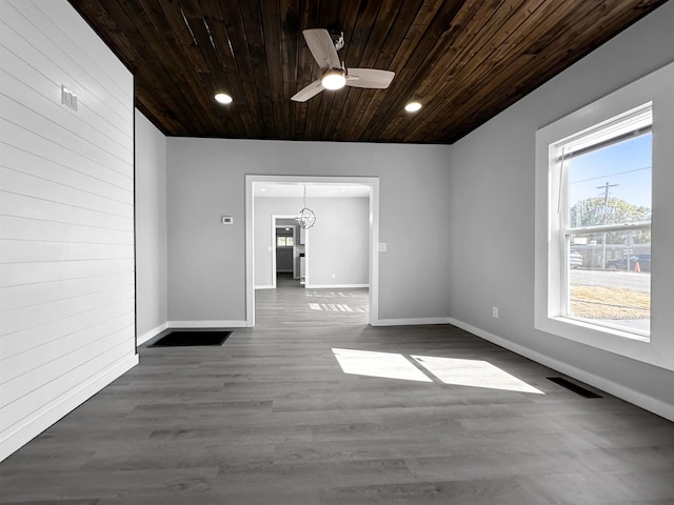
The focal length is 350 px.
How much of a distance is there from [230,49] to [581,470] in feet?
11.3

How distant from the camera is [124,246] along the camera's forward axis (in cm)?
309

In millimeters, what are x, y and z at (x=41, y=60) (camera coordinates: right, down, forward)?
(-1731, -1126, 2057)

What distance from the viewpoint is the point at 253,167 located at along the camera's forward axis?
494 cm

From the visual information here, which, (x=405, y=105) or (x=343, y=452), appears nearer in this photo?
(x=343, y=452)

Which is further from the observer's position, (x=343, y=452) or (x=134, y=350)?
(x=134, y=350)

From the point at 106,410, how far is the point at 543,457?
268 centimetres

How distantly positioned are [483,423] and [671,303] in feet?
4.41

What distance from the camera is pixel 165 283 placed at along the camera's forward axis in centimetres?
478

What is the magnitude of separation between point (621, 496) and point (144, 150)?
492 centimetres

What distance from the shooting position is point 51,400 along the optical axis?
2148mm

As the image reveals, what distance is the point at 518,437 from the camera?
2.03 metres

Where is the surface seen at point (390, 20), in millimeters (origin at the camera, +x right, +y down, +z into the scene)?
(355, -1551, 2344)

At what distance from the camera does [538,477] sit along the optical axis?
1673 millimetres

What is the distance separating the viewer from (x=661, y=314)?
218 centimetres

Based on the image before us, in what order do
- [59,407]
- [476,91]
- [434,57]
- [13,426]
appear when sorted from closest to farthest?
[13,426] < [59,407] < [434,57] < [476,91]

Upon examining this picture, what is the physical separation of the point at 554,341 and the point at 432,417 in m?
1.63

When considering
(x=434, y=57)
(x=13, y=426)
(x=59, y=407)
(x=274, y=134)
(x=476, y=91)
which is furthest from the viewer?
(x=274, y=134)

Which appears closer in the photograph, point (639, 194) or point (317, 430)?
point (317, 430)

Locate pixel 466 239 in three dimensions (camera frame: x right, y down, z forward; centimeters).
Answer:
(175, -18, 475)

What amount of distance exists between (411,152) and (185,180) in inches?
127

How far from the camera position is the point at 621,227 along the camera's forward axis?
2594 millimetres

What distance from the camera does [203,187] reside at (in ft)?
16.0
